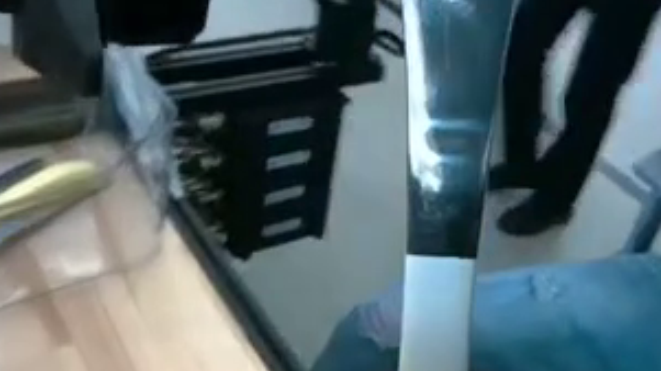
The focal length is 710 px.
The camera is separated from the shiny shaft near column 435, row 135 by 0.094m.
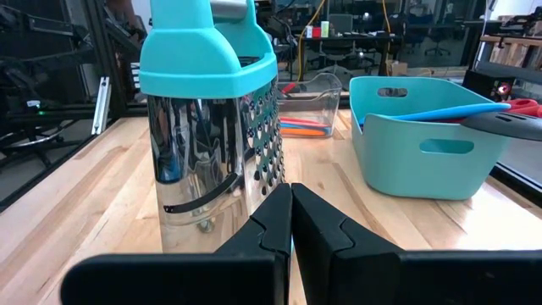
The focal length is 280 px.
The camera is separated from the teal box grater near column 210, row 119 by 0.170m.
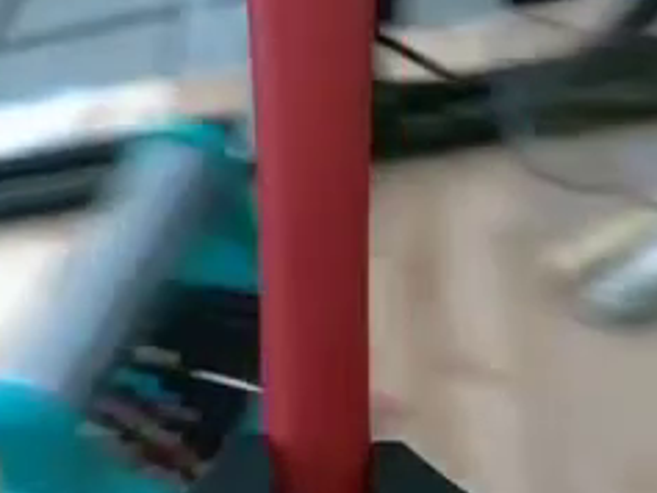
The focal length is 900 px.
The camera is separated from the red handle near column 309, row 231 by 0.096m.
